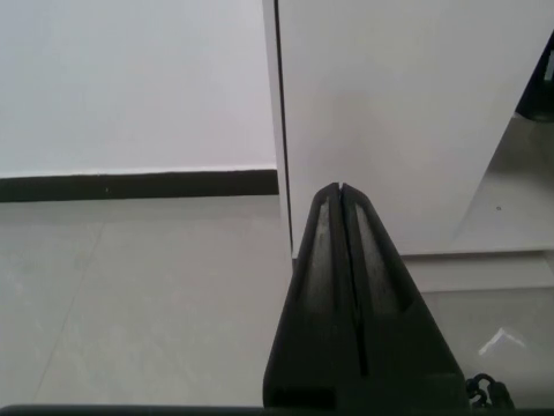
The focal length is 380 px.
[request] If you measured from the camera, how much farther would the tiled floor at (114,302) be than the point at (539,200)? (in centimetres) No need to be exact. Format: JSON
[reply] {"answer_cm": 10}
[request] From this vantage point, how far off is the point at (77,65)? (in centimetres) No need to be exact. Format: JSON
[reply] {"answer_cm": 55}
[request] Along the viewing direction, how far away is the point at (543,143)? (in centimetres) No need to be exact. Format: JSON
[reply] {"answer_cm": 56}
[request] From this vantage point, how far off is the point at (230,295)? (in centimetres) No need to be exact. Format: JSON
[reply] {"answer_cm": 61}
